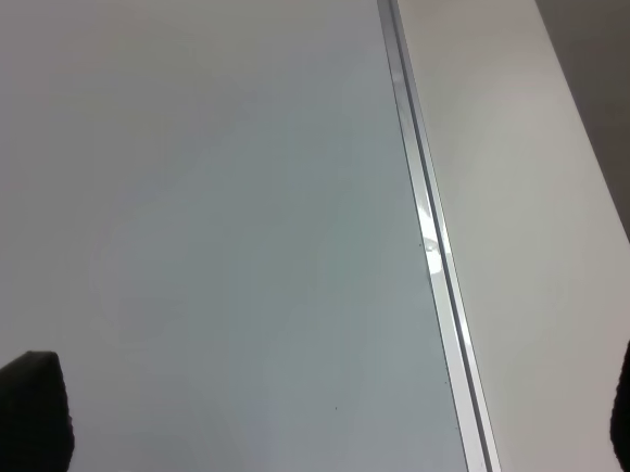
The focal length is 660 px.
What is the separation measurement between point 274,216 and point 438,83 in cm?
22.0

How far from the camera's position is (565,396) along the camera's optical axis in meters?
0.410

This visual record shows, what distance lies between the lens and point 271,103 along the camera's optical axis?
0.572m

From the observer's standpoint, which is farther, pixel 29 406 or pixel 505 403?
pixel 505 403

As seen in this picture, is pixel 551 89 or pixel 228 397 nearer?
pixel 228 397

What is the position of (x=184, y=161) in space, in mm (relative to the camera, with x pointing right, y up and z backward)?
(-103, 59, -524)

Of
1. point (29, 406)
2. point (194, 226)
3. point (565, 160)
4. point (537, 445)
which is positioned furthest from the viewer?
point (565, 160)

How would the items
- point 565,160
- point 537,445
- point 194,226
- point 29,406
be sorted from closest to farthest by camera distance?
1. point 29,406
2. point 537,445
3. point 194,226
4. point 565,160

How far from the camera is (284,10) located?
663 mm

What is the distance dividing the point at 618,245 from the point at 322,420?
0.860ft

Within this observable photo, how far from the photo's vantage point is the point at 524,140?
560 mm

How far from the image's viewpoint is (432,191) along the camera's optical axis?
20.27 inches

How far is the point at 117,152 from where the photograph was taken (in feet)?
1.722

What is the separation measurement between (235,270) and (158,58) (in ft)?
0.814

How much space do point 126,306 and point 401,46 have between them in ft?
1.197

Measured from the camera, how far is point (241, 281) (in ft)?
1.491

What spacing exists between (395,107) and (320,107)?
0.066 m

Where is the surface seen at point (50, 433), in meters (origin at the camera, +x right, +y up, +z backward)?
(-0.044, -0.033, -0.112)

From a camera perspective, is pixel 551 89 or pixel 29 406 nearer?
pixel 29 406

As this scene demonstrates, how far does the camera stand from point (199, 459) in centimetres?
37.7

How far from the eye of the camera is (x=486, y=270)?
470mm

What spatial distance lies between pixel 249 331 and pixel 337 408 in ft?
0.251

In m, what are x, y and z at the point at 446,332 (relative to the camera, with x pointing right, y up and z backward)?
(0.087, -0.064, -0.436)
